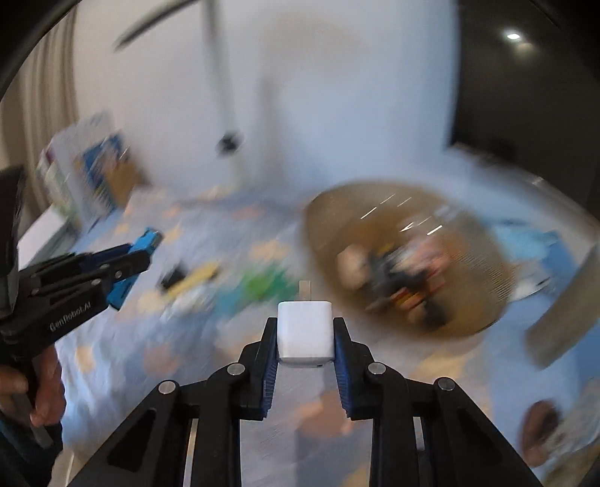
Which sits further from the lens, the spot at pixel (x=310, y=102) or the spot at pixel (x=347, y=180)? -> spot at pixel (x=347, y=180)
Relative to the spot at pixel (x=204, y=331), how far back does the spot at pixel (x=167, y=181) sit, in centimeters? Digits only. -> 26.7
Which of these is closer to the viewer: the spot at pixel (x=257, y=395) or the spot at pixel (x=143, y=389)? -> spot at pixel (x=257, y=395)
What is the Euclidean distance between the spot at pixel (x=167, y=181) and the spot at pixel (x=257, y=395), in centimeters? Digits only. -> 60.8
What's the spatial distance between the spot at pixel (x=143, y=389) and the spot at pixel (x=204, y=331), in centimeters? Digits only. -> 10.4
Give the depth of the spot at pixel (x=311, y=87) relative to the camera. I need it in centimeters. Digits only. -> 30.1
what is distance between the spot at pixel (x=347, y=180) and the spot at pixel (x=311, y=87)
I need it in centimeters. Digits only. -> 18.5
